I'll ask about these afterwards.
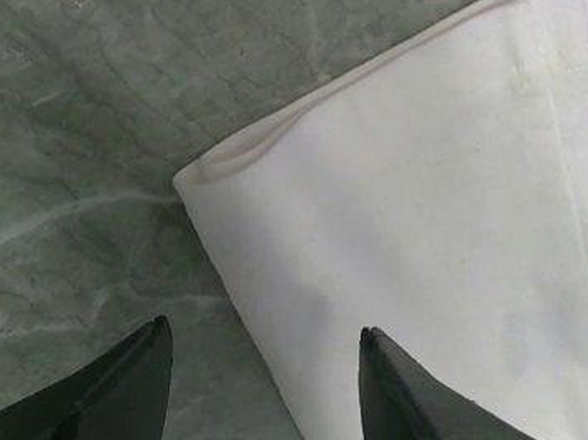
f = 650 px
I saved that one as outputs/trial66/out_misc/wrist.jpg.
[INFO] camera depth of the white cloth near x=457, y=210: 203 mm
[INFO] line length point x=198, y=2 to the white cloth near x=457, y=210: 100 mm
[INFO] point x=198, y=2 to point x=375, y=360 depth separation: 30 mm
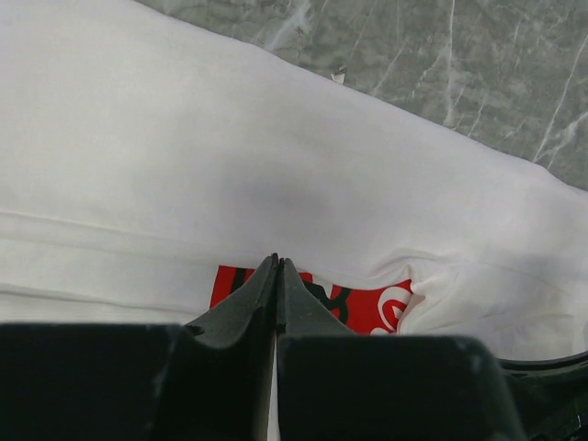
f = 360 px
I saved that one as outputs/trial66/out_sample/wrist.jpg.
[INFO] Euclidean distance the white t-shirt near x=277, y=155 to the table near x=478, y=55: 171 mm
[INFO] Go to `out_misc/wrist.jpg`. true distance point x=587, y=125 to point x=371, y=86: 83 mm
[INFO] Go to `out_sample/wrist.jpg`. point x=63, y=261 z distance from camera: 182 mm
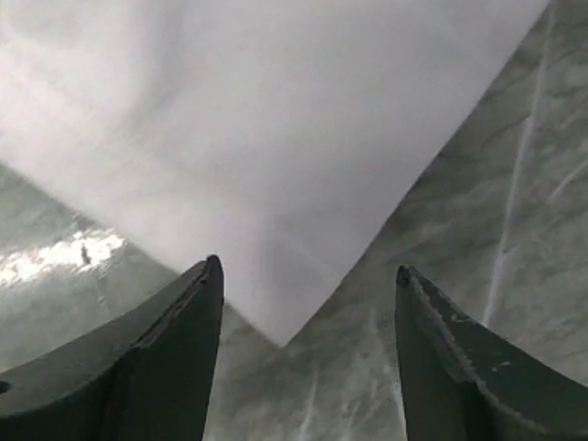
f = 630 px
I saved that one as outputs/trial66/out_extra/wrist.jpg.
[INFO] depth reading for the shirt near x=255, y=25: 169 mm
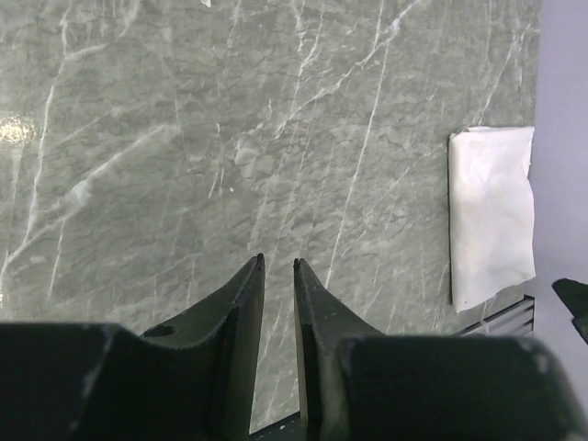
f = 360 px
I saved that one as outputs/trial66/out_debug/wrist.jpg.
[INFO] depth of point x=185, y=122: 300 mm
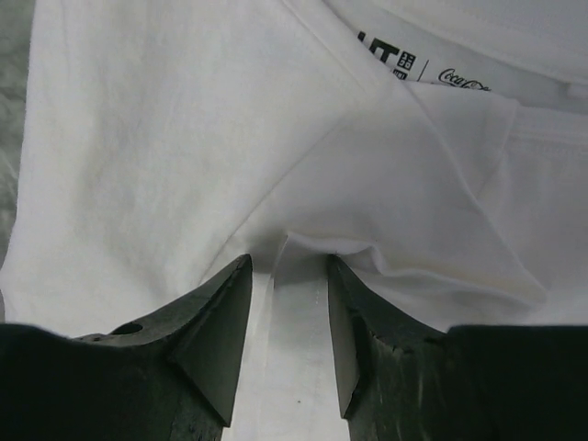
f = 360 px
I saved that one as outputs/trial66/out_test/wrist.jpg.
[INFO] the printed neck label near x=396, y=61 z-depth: 125 mm
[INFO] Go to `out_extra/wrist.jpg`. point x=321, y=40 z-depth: 172 mm
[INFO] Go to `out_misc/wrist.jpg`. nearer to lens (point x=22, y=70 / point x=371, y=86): Point x=22, y=70
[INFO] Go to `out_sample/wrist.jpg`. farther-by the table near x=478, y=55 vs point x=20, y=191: 89 mm
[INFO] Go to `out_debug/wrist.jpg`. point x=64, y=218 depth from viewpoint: 260 mm
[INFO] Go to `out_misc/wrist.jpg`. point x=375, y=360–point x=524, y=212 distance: 111 mm
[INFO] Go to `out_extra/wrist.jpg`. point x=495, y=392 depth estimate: 76 mm
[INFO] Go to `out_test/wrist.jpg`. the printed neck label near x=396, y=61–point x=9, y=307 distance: 217 mm
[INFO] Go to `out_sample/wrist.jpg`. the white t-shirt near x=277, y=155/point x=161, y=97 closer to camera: Point x=161, y=97
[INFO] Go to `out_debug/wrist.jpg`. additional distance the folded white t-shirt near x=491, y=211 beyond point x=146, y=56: 258 mm
